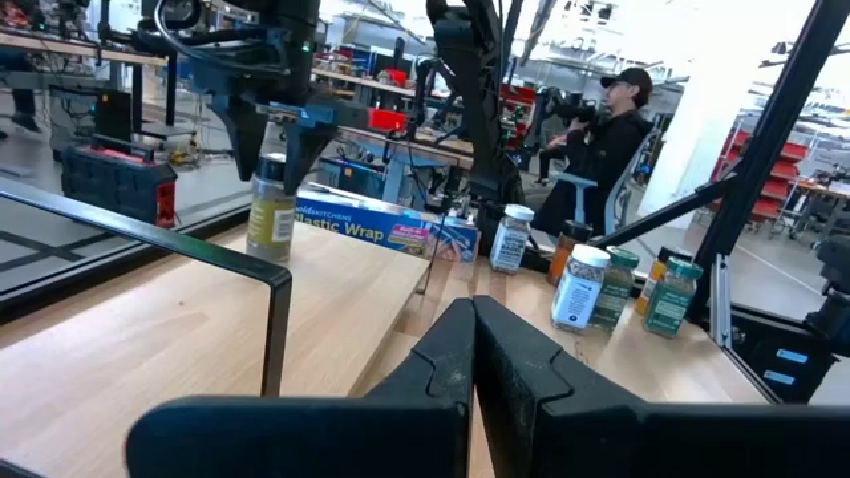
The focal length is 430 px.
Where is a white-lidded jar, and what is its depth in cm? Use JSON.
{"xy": [582, 278], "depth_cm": 53.2}
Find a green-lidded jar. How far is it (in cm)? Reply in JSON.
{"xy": [674, 291], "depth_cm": 60.2}
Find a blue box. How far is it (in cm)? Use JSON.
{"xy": [400, 227], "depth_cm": 67.8}
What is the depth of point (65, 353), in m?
0.267
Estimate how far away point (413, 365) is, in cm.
7.0
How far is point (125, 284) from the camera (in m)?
0.429
